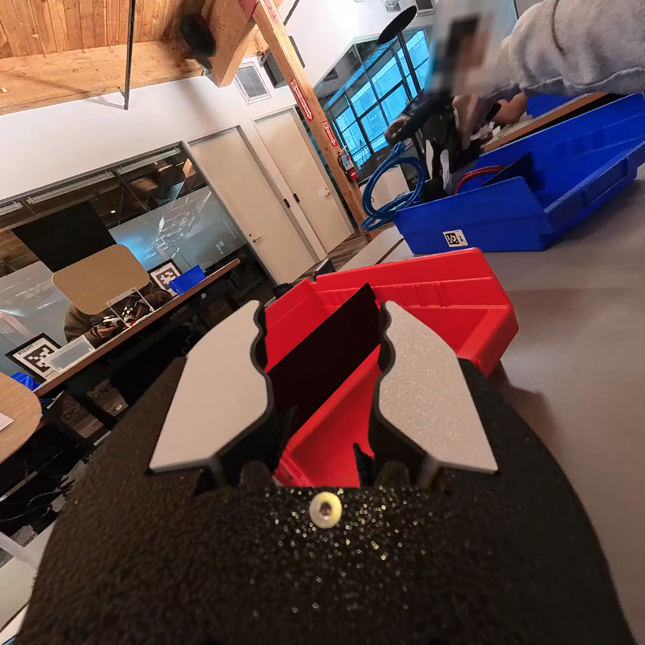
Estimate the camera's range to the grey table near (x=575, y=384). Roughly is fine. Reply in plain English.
Relative to the camera, the grey table near (x=575, y=384) sits at a depth of 0.2 meters.

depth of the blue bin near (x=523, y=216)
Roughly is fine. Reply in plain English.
The blue bin near (x=523, y=216) appears at a camera distance of 0.3 meters.

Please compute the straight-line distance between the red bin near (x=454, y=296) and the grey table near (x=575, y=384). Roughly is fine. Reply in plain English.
distance from the red bin near (x=454, y=296) to the grey table near (x=575, y=384) is roughly 0.1 meters

